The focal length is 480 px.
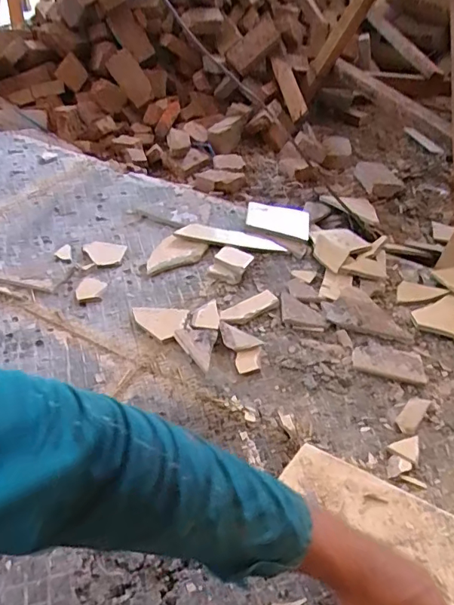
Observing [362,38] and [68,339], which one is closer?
[68,339]

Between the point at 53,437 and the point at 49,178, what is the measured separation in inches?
41.00

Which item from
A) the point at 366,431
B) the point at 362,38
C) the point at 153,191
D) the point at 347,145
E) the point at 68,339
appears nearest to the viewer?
the point at 366,431

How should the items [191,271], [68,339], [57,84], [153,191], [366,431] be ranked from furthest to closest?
[57,84] → [153,191] → [191,271] → [68,339] → [366,431]

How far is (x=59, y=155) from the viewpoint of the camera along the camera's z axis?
1.272 m

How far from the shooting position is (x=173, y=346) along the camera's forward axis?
74.9 centimetres

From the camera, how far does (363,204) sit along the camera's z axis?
124.5 cm

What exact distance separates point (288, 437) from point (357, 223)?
72.2 centimetres

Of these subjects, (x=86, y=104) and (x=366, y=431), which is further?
(x=86, y=104)

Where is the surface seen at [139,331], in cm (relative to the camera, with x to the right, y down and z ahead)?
(-14.3, 4.7, 77.3)

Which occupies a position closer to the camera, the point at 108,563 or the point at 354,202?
the point at 108,563

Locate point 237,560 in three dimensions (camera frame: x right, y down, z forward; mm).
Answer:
(8, 182, 335)

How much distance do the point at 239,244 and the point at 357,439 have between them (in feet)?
1.493

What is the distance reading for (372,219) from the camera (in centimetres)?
115.3

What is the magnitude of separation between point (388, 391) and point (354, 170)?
2.979ft

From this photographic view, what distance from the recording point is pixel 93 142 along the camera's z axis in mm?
1515

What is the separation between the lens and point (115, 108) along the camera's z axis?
5.720 feet

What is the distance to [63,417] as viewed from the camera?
0.855 feet

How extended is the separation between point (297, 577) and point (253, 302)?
436mm

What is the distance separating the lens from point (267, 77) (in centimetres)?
173.6

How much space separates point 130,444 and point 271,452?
0.372 meters

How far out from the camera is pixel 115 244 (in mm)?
961

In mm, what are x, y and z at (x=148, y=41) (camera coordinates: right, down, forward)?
(-314, -1039, 1899)
